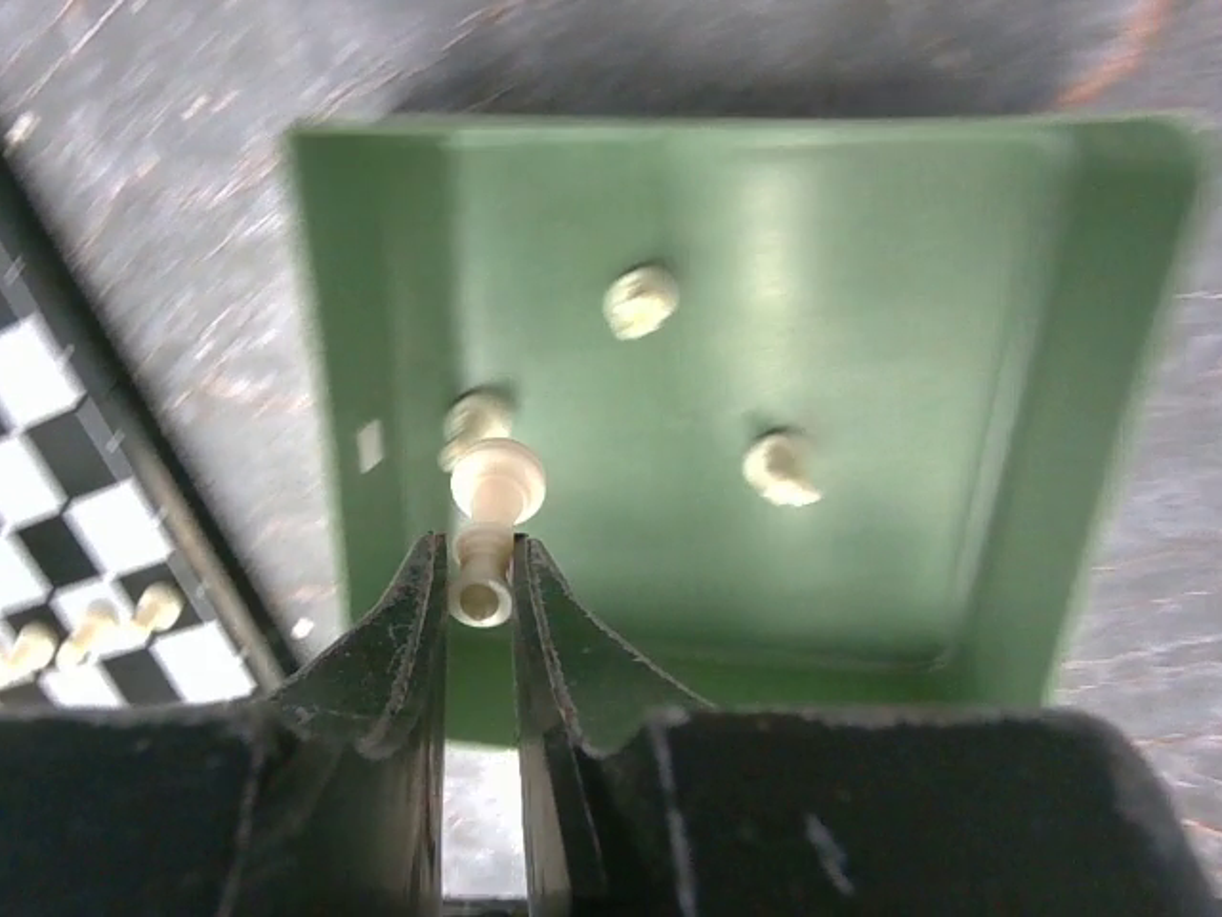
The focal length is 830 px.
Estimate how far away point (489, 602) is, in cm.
14.2
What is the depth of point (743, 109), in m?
0.226
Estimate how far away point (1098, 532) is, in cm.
19.5
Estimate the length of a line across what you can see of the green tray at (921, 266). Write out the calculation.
Actual span ~ 19.5 cm
Edges: (331, 412), (1133, 410)
Apparent span = sqrt((1133 - 331)**2 + (412 - 410)**2) = 802 px
